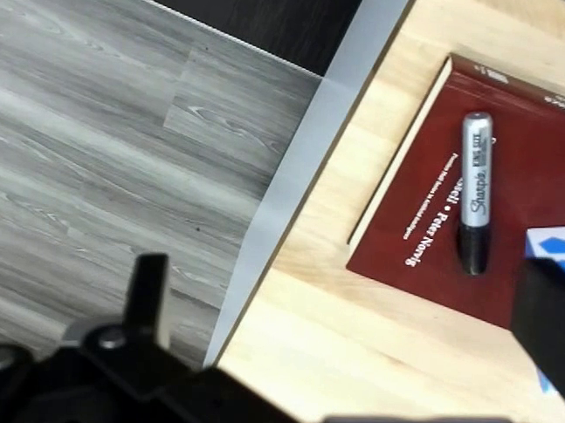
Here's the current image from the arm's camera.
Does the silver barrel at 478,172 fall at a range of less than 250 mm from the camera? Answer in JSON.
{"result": false}

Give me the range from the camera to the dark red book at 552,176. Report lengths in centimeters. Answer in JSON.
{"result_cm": 51.4}

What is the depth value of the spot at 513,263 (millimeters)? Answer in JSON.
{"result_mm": 557}

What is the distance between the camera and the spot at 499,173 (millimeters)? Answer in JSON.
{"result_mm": 517}

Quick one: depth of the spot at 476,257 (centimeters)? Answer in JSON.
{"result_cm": 53.5}

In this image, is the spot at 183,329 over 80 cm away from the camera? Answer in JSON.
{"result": true}

